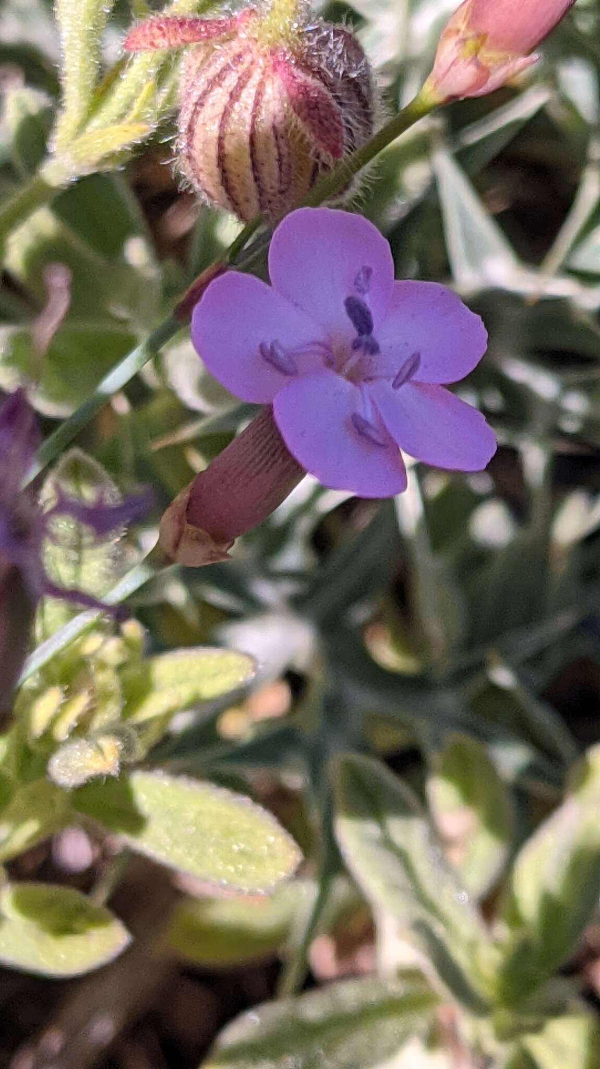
Input: the oval green leaf seen at (194, 828) how wide
Use inches.
Output: 0.2 inches
Input: will need to grip the pink bud seen at (263, 103), how wide is it
Use inches.
Output: 0.4 inches
Input: Depth estimate for the narrow green leaf seen at (410, 876), please. Use inches.
Output: 4.7 inches
Input: For this image, determine the depth of the oval green leaf seen at (194, 828). Use inches.
Output: 3.8 inches
